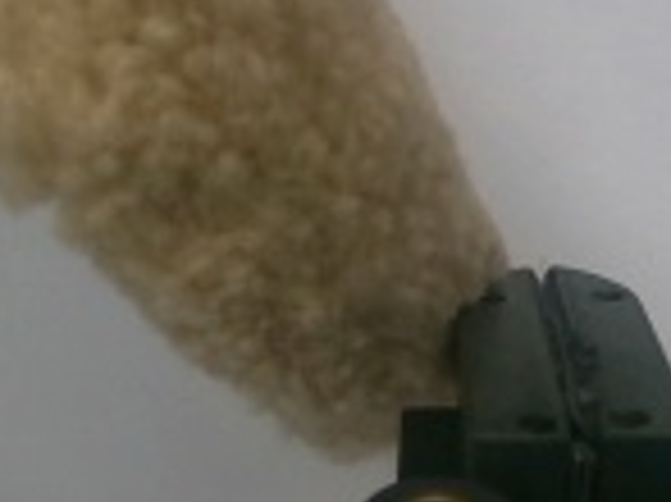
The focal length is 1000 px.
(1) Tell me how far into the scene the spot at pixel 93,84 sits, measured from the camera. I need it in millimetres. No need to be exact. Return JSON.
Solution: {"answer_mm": 93}
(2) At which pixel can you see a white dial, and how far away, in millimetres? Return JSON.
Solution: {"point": null, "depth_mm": null}
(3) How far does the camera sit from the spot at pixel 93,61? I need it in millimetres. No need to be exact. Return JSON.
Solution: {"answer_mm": 94}
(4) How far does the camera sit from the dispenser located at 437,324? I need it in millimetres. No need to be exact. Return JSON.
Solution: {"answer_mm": null}
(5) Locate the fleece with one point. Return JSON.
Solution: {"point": [125, 61]}
